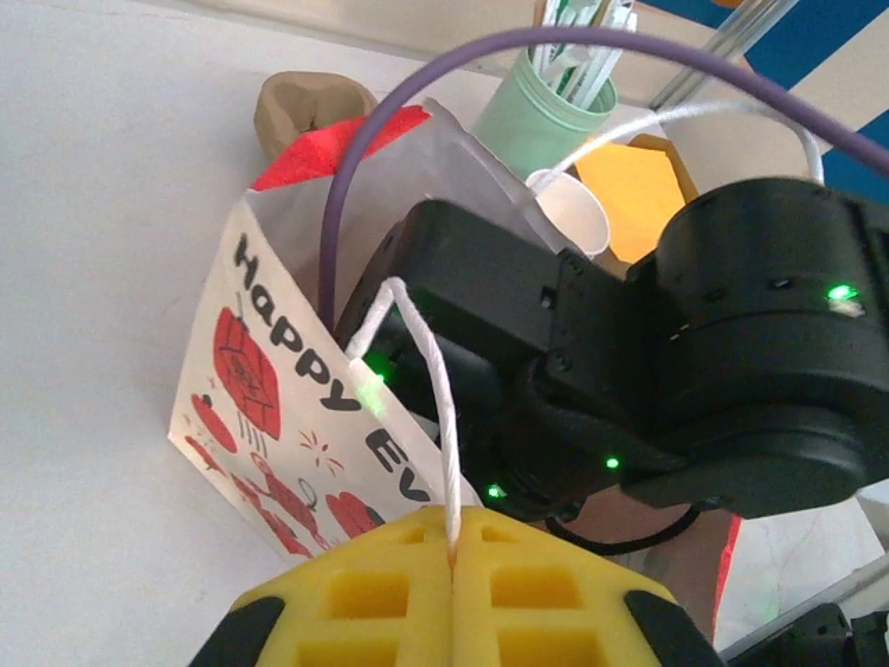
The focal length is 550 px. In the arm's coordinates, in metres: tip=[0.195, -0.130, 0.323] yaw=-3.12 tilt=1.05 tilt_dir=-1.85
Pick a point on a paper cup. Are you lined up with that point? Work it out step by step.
Paper cup: at (570, 202)
Going straight down, the gripper lands at: (229, 618)
Offset right in the image ~ 0.213 m
Offset up in the image ~ 0.324 m
Image right, in the arm's axes = (cos(yaw), sin(yaw)) = (cos(-3.12), sin(-3.12)) = (-1.000, -0.022)
Image up, in the arm's axes = (-sin(yaw), cos(yaw)) = (0.022, -1.000)
Move = offset right * image right + offset up * image up = 0.213 * (-1.000, -0.022) + 0.324 * (0.022, -1.000) = (-0.206, -0.329) m
Target = tip + move = (0.195, -0.130) + (-0.206, -0.329) = (-0.011, -0.459) m
Length of the move = sqrt((-0.206)**2 + (-0.329)**2) = 0.388 m
Lined up (within 0.02 m)? 0.388 >= 0.02, so no
